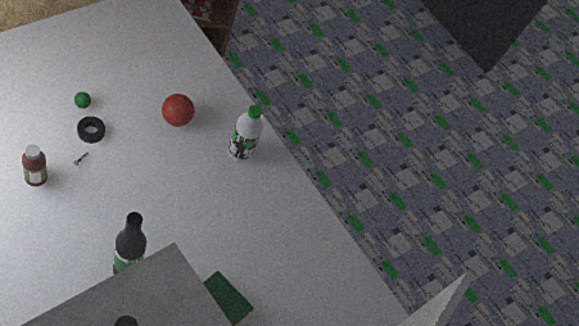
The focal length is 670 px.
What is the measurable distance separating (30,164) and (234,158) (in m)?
0.471

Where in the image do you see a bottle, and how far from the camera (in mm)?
(245, 135), 1501 mm

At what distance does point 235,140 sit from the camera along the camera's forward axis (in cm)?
153.5

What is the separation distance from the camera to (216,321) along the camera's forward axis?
0.921 m

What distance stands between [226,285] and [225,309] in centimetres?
5.4

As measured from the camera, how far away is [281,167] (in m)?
1.616

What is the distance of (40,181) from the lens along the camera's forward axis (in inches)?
55.25

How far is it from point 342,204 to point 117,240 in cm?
134.0

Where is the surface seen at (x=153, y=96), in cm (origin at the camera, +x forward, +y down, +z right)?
(162.7, -16.2, -33.2)

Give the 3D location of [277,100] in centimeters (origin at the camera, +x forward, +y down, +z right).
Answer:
(266.1, -24.1, -4.9)

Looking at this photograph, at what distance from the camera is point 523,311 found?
244.1 centimetres

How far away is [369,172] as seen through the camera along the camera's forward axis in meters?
2.590

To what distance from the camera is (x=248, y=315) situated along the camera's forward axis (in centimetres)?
139.0

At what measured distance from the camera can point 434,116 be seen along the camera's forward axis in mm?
2831
